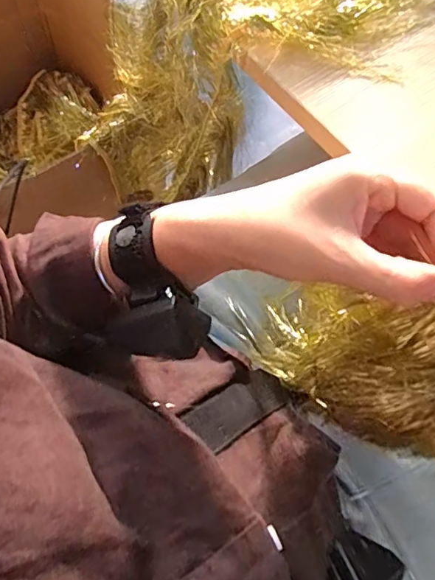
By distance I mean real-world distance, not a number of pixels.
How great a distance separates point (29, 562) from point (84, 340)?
5.67 inches

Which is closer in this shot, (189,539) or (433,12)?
(189,539)

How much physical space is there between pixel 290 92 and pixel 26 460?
35.4cm

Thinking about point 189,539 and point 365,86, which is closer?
point 189,539

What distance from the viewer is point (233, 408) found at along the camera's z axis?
1.293 ft

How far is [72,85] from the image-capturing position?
1.025 meters

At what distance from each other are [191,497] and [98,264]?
5.72 inches

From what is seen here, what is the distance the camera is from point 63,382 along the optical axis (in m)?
0.341

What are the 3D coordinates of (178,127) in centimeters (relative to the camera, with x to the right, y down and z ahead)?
(-5.5, -23.0, 64.8)

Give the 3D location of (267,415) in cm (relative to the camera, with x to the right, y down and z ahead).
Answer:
(3.3, 8.1, 41.0)

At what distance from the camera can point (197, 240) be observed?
0.290 metres

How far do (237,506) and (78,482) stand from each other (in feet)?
0.331

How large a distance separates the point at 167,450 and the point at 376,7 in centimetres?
44.6

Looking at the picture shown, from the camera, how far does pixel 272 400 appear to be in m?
0.429

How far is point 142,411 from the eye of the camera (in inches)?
13.20

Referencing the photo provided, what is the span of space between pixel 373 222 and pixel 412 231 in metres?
0.021

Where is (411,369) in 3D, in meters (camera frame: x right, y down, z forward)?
(0.102, 0.035, 0.299)

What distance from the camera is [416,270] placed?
0.254 meters

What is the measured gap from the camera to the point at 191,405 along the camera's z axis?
379mm

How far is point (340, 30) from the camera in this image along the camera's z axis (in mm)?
448
